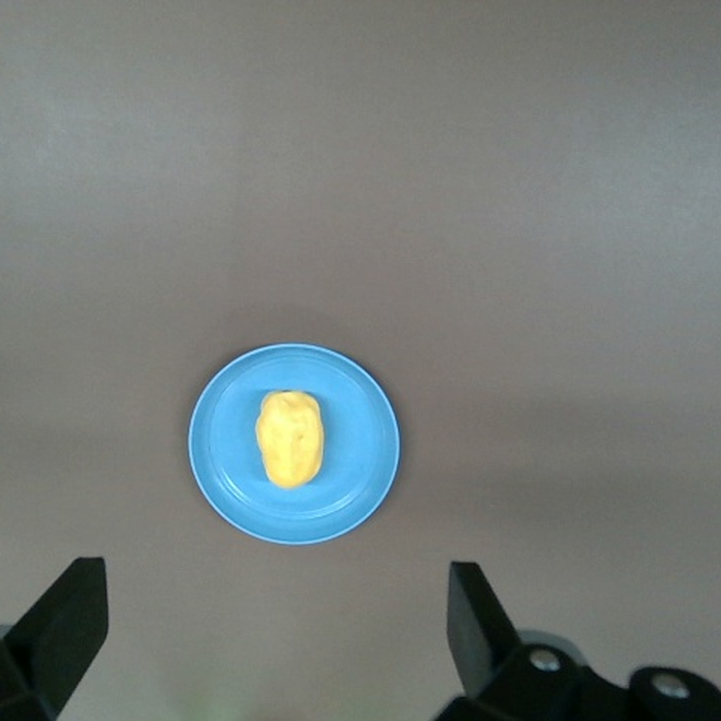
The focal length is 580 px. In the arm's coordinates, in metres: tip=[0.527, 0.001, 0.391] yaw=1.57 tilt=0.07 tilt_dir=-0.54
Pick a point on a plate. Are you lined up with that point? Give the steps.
Plate: pixel (319, 511)
Spot straight below the gripper: (319, 354)
Error right in the image ≈ -0.003 m
Error up in the image ≈ -0.160 m
Image right, in the arm's axes = (cos(yaw), sin(yaw)) = (cos(1.57), sin(1.57)) = (0.001, 1.000)
Image up, in the arm's axes = (-sin(yaw), cos(yaw)) = (-1.000, 0.001)
Move = error right × image right + error up × image up = -0.003 × (0.001, 1.000) + (-0.160) × (-1.000, 0.001) = (0.160, -0.003) m
Goal = tip + move = (0.527, 0.001) + (0.160, -0.003) = (0.687, -0.002) m
Length of the move = √(0.160² + (-0.003)²) = 0.160 m
Lined up (within 0.02 m)? 0.160 ≥ 0.02, so no
